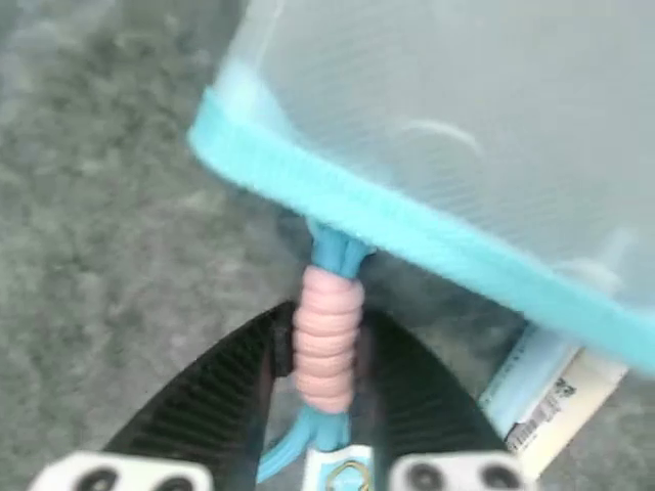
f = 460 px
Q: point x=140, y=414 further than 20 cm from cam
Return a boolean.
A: False
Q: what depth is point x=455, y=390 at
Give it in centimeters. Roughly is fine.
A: 10 cm.
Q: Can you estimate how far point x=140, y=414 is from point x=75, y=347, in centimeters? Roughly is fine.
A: ~6 cm
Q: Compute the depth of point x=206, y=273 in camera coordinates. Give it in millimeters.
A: Depth: 120 mm.
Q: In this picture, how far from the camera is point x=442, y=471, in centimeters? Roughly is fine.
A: It's 7 cm away.
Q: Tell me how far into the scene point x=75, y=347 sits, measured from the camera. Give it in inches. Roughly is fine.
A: 5 in, roughly.
